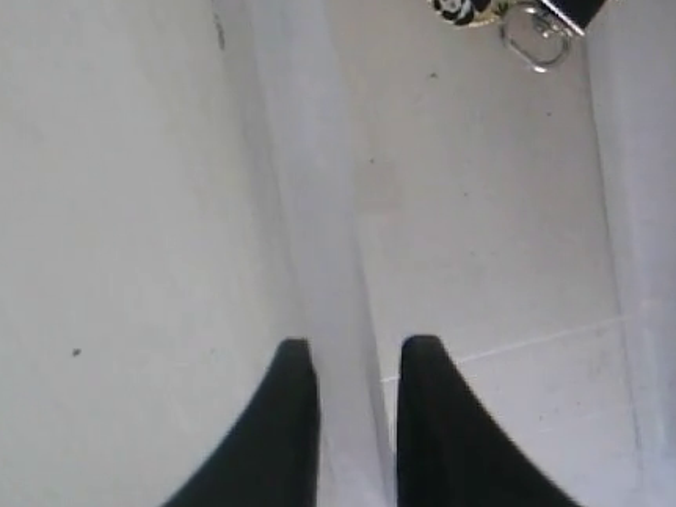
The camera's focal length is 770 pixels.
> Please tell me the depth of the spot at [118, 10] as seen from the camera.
Around 16 cm
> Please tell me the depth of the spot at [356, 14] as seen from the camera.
Around 17 cm
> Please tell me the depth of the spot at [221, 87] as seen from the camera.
Around 17 cm
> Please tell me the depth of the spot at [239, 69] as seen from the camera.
Around 17 cm
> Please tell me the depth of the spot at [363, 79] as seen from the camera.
Around 17 cm
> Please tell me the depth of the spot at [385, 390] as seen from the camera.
Around 19 cm
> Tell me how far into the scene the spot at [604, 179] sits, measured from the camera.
Around 19 cm
